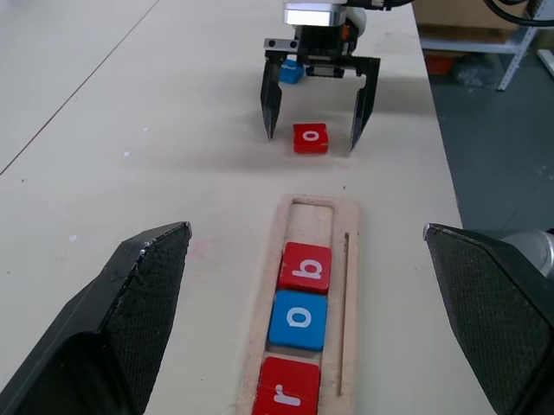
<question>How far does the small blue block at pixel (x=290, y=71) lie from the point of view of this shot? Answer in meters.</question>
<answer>0.354m</answer>
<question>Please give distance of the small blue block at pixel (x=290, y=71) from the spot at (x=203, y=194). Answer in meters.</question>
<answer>0.174m</answer>
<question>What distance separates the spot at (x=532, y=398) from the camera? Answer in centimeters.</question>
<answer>6.3cm</answer>
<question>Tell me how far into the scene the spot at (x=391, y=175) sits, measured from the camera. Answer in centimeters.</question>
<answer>27.6cm</answer>
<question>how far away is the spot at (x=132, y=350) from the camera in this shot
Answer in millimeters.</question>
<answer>66mm</answer>
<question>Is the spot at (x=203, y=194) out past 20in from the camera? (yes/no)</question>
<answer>no</answer>
